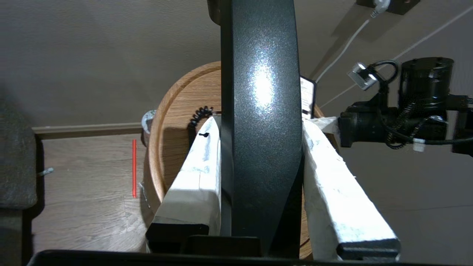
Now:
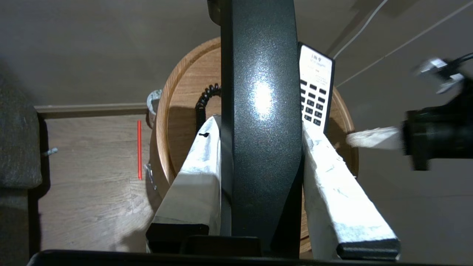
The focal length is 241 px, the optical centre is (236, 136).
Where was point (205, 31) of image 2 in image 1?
[195, 59]
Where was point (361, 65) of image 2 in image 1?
[346, 84]
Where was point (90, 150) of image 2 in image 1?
[85, 169]
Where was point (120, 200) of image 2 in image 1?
[114, 218]
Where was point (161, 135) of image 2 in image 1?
[153, 156]
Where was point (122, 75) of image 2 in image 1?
[118, 97]
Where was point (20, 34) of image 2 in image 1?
[23, 62]
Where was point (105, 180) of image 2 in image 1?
[99, 199]
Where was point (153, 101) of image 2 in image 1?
[147, 121]
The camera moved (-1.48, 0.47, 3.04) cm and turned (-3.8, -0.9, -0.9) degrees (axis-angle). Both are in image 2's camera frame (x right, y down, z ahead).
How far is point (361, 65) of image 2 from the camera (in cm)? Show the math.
In image 1: (346, 84)
Lens distortion: small
With the camera's turn undone = (346, 84) rotated by (3.8, 0.9, 0.9) degrees = (353, 68)
Shift in x = 353 - 361 = -8 px, too small to triangulate
Depth by eye ≈ 89.8 cm
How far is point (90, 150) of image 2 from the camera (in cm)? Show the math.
In image 1: (85, 169)
Lens distortion: small
With the camera's turn undone = (85, 169) rotated by (3.8, 0.9, 0.9) degrees = (91, 150)
Shift in x = 91 - 90 = 1 px, too small to triangulate
Depth by eye ≈ 84.7 cm
